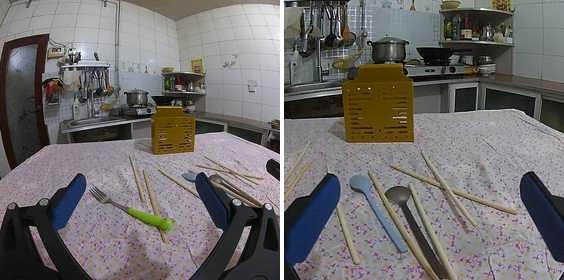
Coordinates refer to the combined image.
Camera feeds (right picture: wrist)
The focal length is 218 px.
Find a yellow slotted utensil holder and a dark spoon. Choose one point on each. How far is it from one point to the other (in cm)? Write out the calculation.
Yellow slotted utensil holder: pixel (379, 109), depth ~ 44.8 cm
Dark spoon: pixel (414, 228), depth ~ 21.9 cm
Difference in the image plane ~ 15.9 cm
Depth difference = 44.8 - 21.9 = 22.9 cm
Distance = sqrt(difference in the image plane**2 + depth difference**2) = sqrt(15.9**2 + 22.9**2) = 27.9 cm
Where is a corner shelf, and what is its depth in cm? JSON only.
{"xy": [476, 26], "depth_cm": 206.5}
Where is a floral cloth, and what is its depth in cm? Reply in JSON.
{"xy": [534, 146], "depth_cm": 42.3}
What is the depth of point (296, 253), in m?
0.055
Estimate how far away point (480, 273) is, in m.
0.154
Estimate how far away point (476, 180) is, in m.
0.318
